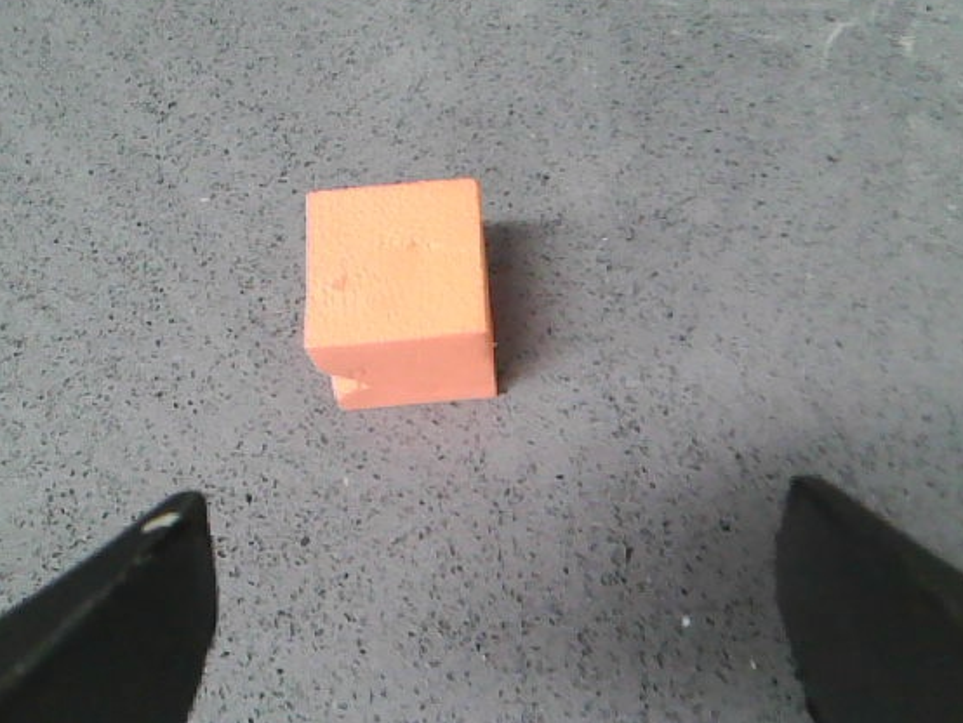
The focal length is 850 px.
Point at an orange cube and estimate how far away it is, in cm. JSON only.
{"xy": [398, 287], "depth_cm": 27.7}
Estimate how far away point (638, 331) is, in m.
0.34
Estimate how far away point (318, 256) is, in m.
0.28
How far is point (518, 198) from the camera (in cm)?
36.4
